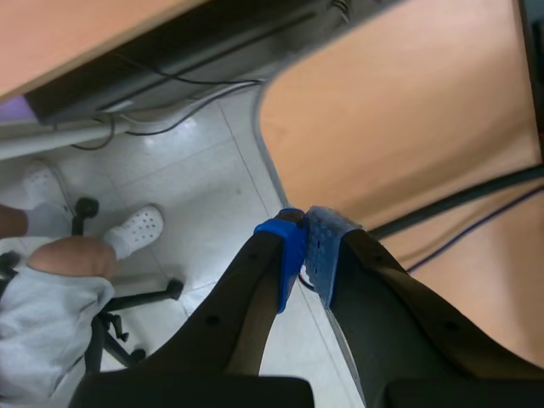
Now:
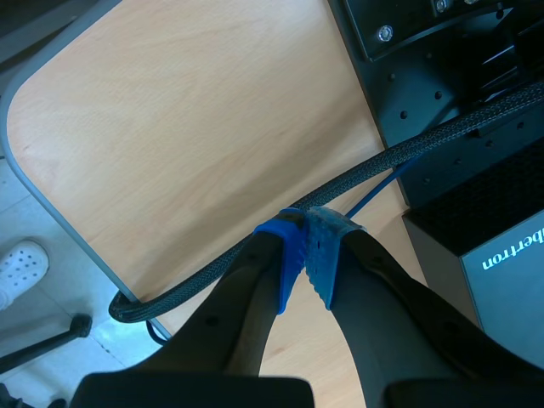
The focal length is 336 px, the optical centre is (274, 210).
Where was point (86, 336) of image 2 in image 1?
[177, 299]
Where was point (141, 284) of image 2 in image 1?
hidden
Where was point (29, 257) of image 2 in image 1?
[151, 219]
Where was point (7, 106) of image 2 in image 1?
[267, 86]
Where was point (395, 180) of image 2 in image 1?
[543, 194]
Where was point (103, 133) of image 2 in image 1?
[323, 114]
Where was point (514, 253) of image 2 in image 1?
out of view
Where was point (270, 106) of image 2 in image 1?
[452, 112]
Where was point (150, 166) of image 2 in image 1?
[348, 143]
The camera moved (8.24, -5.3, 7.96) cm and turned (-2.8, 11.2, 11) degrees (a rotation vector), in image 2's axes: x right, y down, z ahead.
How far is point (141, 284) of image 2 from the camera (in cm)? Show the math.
Match in image 1: hidden, so can't triangulate
Depth ≈ 27.3 cm
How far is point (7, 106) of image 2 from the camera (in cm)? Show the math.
Match in image 1: (267, 86)
Lens distortion: small
Without the rotation = (267, 86) rotated by (2.8, -11.2, -11) degrees = (173, 73)
Shift in x = 173 - 7 = 166 px
Pixels from centre = 173 - 274 = -101 px
Depth = (focal length × move right - pixels from centre × move ahead) / shift = (336 × 8.24 - (-101) × 7.96) / 166 = (2768.64 - (-803.96)) / 166 = 3572.6 / 166 = 21.5 cm
